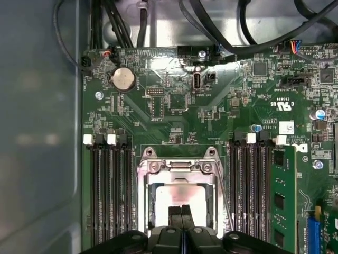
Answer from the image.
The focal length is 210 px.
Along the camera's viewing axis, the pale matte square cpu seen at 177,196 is 18 cm out.
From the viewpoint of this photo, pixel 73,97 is 18 cm away.
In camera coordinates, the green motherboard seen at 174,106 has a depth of 19 cm.
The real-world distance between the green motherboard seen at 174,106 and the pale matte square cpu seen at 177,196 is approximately 8 cm.
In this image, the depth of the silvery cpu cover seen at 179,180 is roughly 18 cm.
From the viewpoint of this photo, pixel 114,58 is 18 cm away.
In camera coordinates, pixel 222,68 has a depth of 19 cm.
